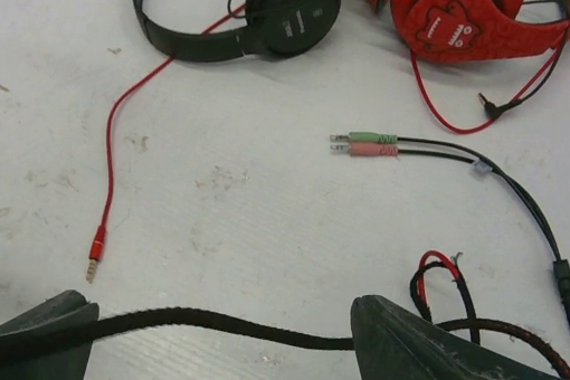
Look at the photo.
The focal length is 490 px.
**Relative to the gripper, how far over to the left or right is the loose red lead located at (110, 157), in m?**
Left by 0.08m

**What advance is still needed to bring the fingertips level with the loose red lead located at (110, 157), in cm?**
19cm

